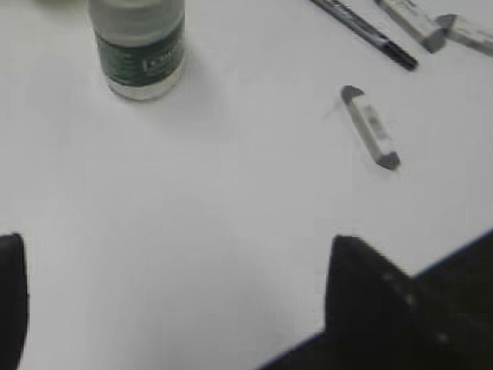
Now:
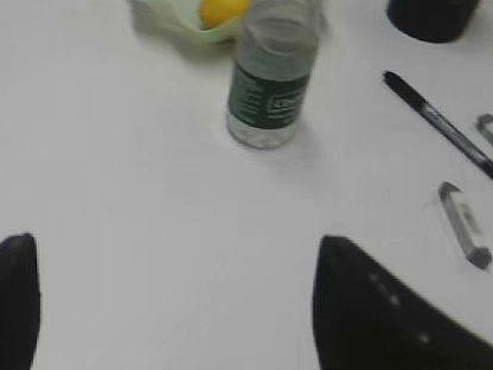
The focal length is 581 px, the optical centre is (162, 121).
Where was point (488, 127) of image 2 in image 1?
[386, 0]
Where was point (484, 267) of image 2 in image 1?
[392, 168]
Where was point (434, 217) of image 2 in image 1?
[341, 126]
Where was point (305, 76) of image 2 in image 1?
[175, 29]
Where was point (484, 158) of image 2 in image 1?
[384, 40]
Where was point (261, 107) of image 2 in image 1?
[136, 69]
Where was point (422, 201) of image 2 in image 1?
[325, 108]
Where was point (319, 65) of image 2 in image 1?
out of view
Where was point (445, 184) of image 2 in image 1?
[347, 88]
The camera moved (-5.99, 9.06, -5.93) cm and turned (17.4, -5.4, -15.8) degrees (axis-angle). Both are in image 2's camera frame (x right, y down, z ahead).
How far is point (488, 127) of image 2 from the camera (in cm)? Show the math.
In image 1: (386, 0)
Lens distortion: small
Without the rotation = (386, 0) rotated by (-17.4, 5.4, 15.8) degrees = (452, 251)
Shift in y = 251 − 127 = 124 px
Pixels from centre = 251 − 121 = 130 px
Depth = (focal length × move down − pixels from centre × move ahead) / shift = (581 × 9.06 − 130 × (-5.93)) / 124 = (5263.86 − (-770.9)) / 124 = 6034.76 / 124 = 48.7 cm
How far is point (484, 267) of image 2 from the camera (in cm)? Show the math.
In image 1: (392, 168)
Lens distortion: small
Without the rotation = (392, 168) rotated by (-17.4, 5.4, 15.8) degrees = (432, 441)
Shift in y = 441 − 267 = 174 px
Pixels from centre = 441 − 121 = 320 px
Depth = (focal length × move down − pixels from centre × move ahead) / shift = (581 × 9.06 − 320 × (-5.93)) / 174 = (5263.86 − (-1897.6)) / 174 = 7161.46 / 174 = 41.2 cm
